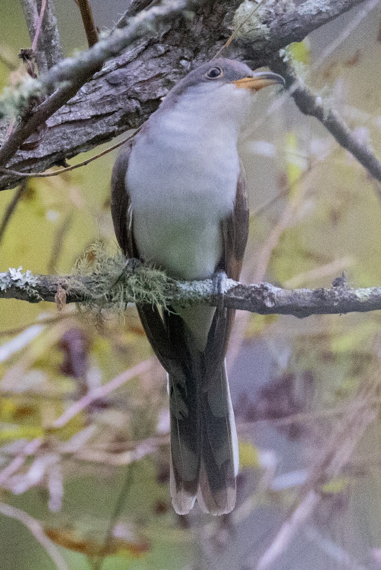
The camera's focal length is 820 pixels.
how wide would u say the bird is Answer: Approx. 0.069 m.
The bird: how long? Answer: Approx. 0.266 m.
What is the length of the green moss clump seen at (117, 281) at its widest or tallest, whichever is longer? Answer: Approx. 0.053 m.
